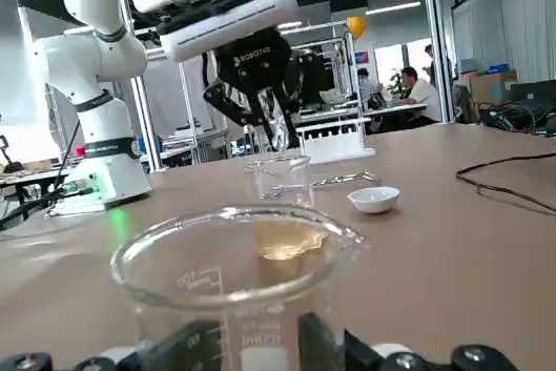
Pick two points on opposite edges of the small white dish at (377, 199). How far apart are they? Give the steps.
Physical span ≈ 5.8 cm
Edges: (351, 200), (396, 200)
Apparent span = 396 − 351 = 45 px
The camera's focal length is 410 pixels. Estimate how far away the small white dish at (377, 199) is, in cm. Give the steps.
Distance = focal length × physical span / apparent span = 410 × 5.8 / 45 = 52.8 cm
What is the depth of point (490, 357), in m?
0.096
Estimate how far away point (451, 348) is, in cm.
24.3
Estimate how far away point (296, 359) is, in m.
0.097
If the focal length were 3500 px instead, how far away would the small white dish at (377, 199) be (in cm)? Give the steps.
Distance = focal length × physical span / apparent span = 3500 × 5.8 / 45 = 451.1 cm
